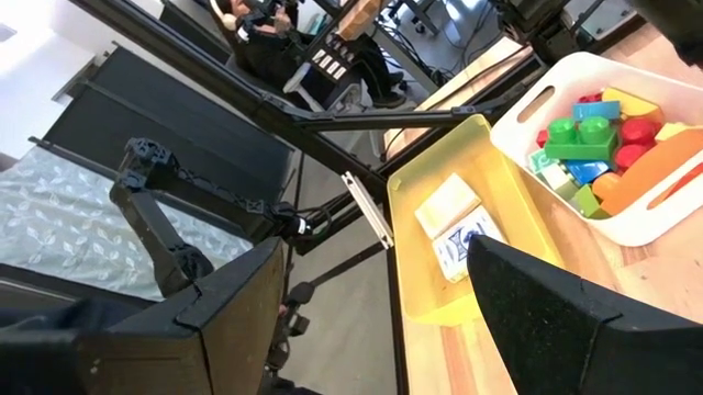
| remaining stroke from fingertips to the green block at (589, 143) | 27.2 centimetres. |
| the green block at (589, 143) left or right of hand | Right. |
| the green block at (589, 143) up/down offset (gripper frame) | 2.4 centimetres down. |
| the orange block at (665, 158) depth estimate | 29.5 centimetres. |
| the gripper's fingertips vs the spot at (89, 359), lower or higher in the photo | Higher. |
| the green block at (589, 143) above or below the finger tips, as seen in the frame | Above. |
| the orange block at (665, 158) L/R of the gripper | Right. |
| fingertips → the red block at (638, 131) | 38.0 centimetres. |
